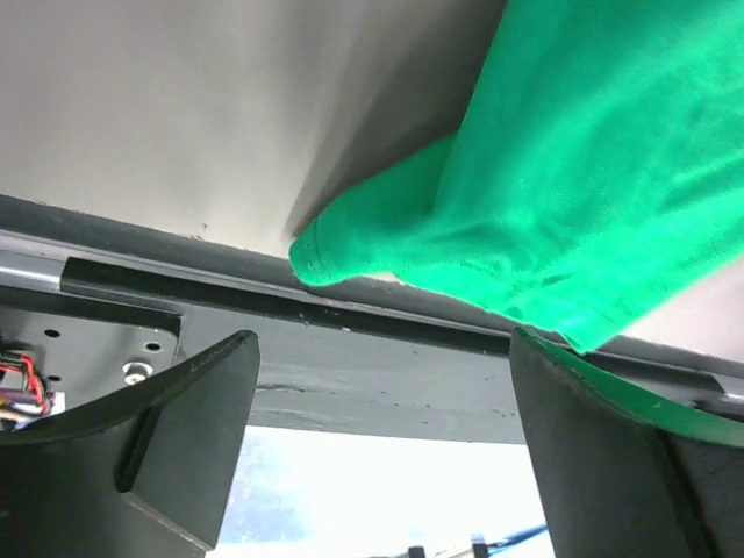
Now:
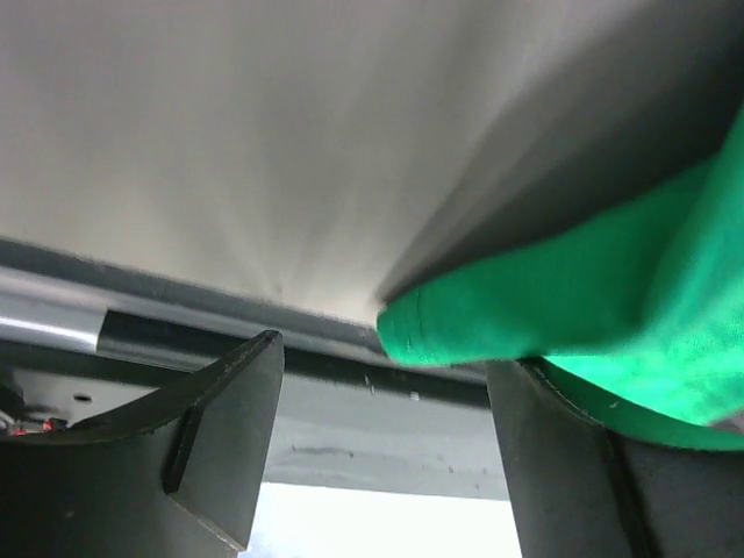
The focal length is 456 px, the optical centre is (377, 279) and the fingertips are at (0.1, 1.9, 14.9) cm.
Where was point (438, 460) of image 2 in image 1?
[382, 395]
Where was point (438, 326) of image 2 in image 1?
[329, 247]
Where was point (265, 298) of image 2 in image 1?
[200, 239]
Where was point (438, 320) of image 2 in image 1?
[332, 240]
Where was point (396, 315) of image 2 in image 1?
[301, 243]
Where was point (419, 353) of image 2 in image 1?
[317, 272]
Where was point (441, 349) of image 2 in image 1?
[332, 266]
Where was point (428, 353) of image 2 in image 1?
[323, 271]
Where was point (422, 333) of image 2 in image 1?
[318, 254]
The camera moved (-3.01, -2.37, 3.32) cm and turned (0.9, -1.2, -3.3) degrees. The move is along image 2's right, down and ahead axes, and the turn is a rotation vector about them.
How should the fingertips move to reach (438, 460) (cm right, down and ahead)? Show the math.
Match in image 1: (382, 395)
Lens distortion: small
Without the rotation = (382, 395) rotated by (-0.9, 1.2, 3.3) degrees = (385, 403)
Parallax in y = 403 - 460 = -57 px
Pixels from centre = 403 - 279 = 124 px
Depth = (focal length · move down - pixels from centre · move ahead) / parallax = (456 · (-2.37) - 124 · 3.32) / (-57) = (-1080.72 - 411.68) / (-57) = -1492.4 / (-57) = 26.2 cm
Right of the camera = (x - centre x) · depth / focal length = (438 - 377) · 26.2 / 456 = 3.5 cm
Down from the camera = (y - centre y) · depth / focal length = (460 - 279) · 26.2 / 456 = 10.4 cm
From the fingertips = (right, down, depth) - fingertips = (3.5, 10.4, 26.2) - (0.1, 1.9, 14.9) = (3.4, 8.5, 11.3) cm
Between the fingers? no
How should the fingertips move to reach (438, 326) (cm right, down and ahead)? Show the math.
Match in image 1: (329, 247)
Lens distortion: small
Without the rotation = (329, 247) rotated by (-0.9, 1.2, 3.3) degrees = (340, 252)
Parallax in x = 340 - 438 = -98 px
Pixels from centre = 340 - 377 = -37 px
Depth = (focal length · move right - pixels from centre · move ahead) / parallax = (456 · (-3.01) - (-37) · 3.32) / (-98) = (-1372.56 - (-122.84)) / (-98) = -1249.72 / (-98) = 12.8 cm
Right of the camera = (x - centre x) · depth / focal length = (438 - 377) · 12.8 / 456 = 1.7 cm
Down from the camera = (y - centre y) · depth / focal length = (326 - 279) · 12.8 / 456 = 1.3 cm
From the fingertips = (right, down, depth) - fingertips = (1.7, 1.3, 12.8) - (0.1, 1.9, 14.9) = (1.6, -0.6, -2.1) cm
Between the fingers? no
